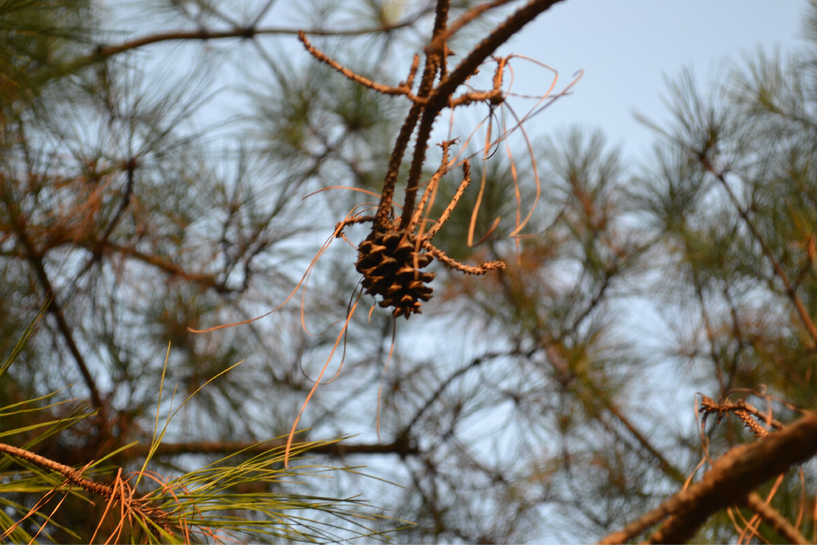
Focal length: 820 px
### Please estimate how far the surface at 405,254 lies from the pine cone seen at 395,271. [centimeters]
~1.1 centimeters

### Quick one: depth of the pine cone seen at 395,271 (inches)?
~18.4 inches

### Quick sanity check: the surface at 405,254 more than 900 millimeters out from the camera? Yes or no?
No

